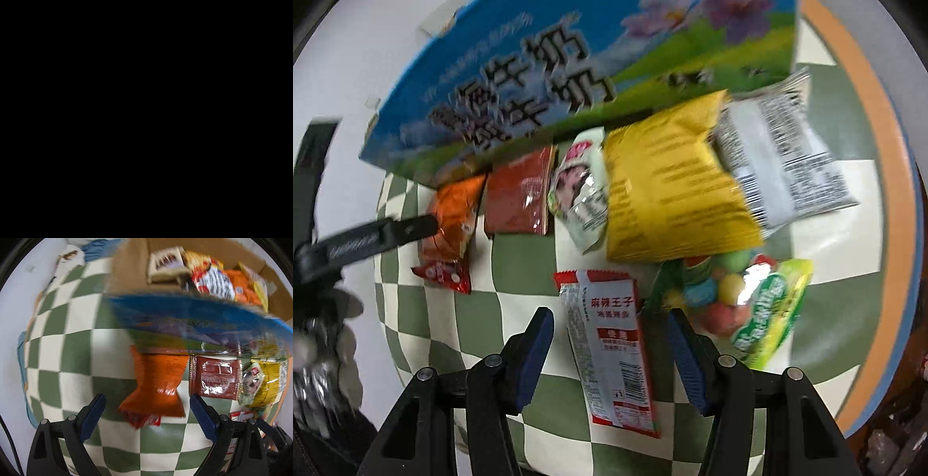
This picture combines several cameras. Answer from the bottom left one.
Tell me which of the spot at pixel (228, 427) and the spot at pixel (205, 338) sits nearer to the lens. It's the spot at pixel (228, 427).
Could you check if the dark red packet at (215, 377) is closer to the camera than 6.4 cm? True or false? False
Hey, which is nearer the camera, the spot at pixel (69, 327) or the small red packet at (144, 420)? The small red packet at (144, 420), by the look of it.
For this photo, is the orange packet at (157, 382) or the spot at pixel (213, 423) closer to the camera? The spot at pixel (213, 423) is closest.
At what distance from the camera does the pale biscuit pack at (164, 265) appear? Roughly 13.2 cm.
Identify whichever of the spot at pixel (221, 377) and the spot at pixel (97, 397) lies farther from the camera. The spot at pixel (221, 377) is deeper.
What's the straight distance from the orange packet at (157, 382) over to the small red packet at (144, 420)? roughly 5.1 cm
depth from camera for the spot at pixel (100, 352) 15.9 cm, roughly.
